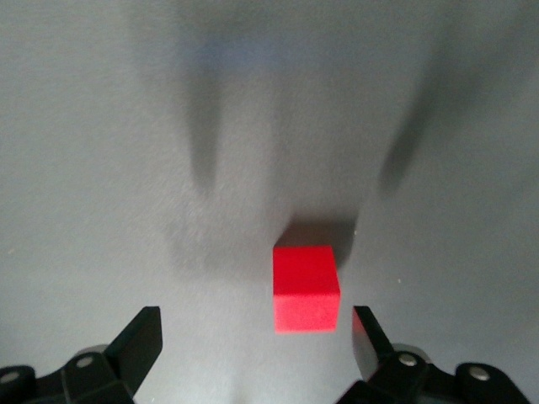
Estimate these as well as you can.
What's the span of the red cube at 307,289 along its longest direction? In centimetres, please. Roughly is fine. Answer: 5 centimetres.
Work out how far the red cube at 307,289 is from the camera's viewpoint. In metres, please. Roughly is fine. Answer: 0.17 metres.
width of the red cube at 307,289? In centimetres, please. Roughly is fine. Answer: 3 centimetres.
